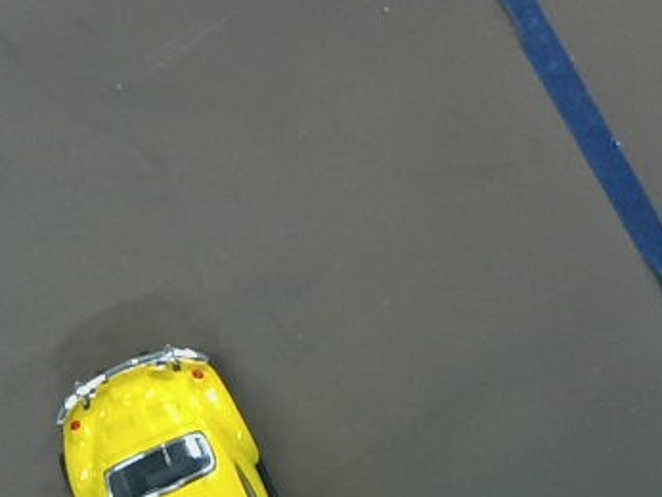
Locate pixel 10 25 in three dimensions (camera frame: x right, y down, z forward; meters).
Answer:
(-0.080, -0.056, 0.217)

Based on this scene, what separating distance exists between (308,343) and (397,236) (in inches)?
1.48

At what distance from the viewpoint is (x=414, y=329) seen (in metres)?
0.244

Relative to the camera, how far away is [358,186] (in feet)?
0.780

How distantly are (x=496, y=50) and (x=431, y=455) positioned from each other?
0.368 ft

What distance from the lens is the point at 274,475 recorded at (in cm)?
24.2

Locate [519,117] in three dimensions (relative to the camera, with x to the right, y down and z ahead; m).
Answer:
(0.051, -0.035, 0.244)

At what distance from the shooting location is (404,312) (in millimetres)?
243

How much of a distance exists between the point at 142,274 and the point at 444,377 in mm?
88

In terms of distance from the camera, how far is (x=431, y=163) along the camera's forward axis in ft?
0.790

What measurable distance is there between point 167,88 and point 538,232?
0.108 m

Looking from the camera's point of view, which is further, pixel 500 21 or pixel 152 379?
pixel 500 21

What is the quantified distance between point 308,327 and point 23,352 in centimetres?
7.6

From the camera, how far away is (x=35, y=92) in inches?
8.66

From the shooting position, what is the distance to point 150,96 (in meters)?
0.225

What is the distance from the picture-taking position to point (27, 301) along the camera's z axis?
0.737 feet

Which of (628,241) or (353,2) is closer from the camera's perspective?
(353,2)

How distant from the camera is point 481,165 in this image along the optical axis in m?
0.244

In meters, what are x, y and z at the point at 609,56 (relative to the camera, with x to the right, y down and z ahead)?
(0.075, -0.052, 0.247)

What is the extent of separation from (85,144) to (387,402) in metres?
0.107
